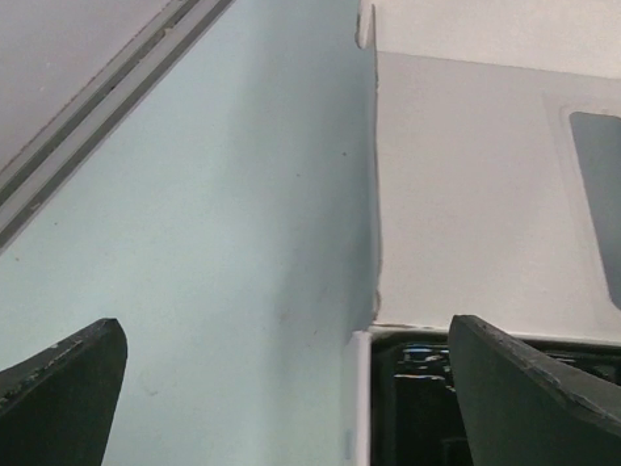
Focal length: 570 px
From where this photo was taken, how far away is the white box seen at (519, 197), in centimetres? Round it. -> About 36 cm.
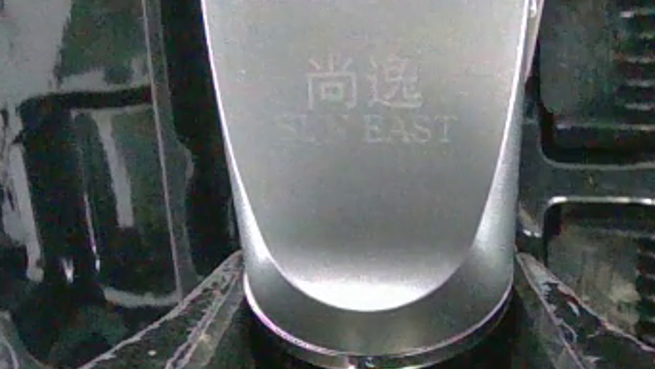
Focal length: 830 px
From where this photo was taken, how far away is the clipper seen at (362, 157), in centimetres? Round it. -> About 11 cm.
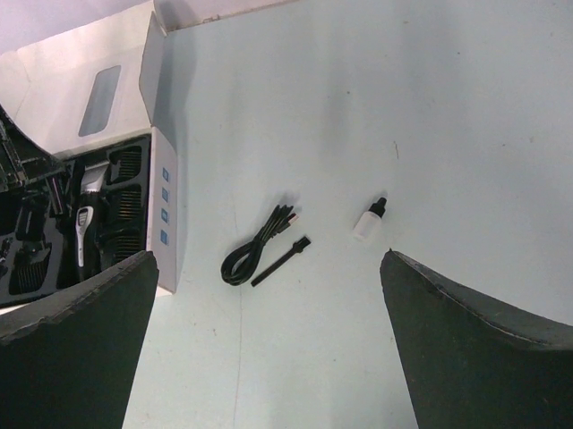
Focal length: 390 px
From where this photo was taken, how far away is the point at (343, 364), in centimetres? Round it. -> About 37 cm.
